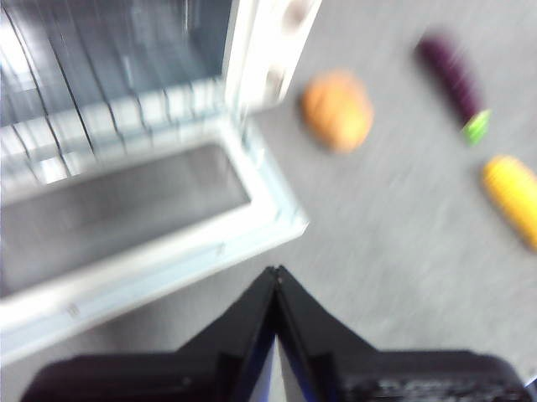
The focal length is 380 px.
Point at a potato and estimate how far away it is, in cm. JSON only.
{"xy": [337, 111], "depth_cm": 42.0}
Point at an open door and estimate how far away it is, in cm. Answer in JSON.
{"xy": [143, 210], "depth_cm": 37.9}
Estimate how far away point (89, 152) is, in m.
0.353
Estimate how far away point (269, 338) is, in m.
0.107
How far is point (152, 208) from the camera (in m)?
0.382
